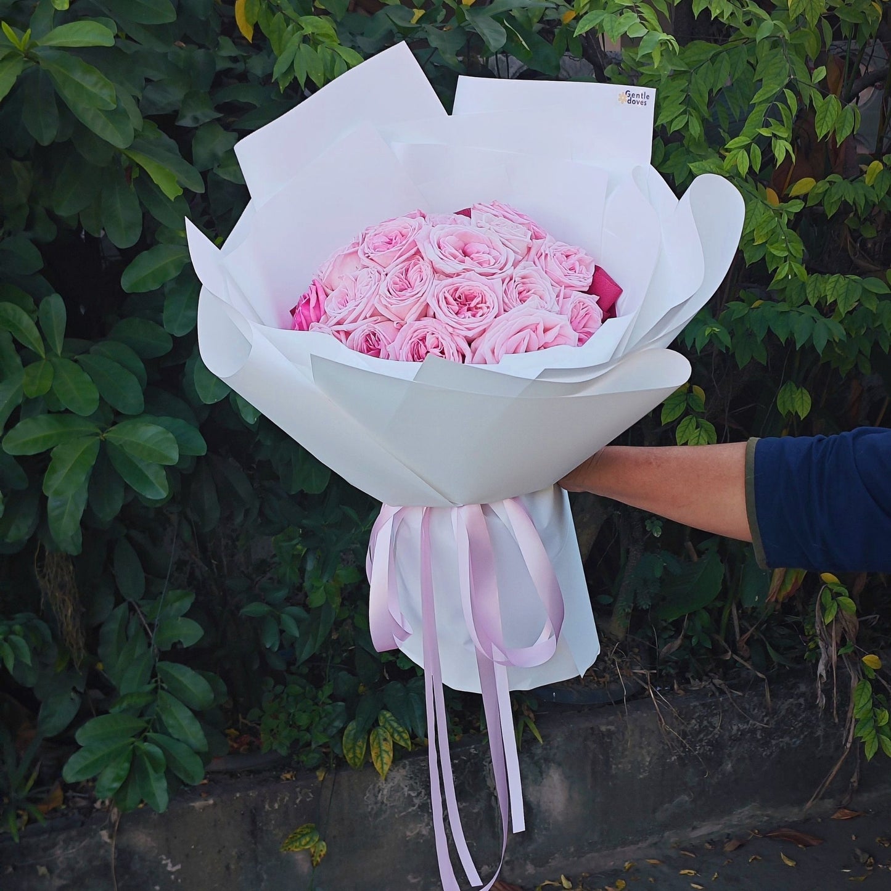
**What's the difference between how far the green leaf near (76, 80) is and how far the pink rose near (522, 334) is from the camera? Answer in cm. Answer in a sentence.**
Depth difference is 33 cm.

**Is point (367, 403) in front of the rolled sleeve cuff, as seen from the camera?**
yes

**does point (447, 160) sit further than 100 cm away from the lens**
yes

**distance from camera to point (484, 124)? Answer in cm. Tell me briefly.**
Looks like 134 cm.

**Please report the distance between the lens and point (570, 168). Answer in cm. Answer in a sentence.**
The depth is 131 cm.

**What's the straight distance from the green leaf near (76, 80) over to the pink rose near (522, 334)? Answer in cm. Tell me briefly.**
About 69 cm, straight-line.

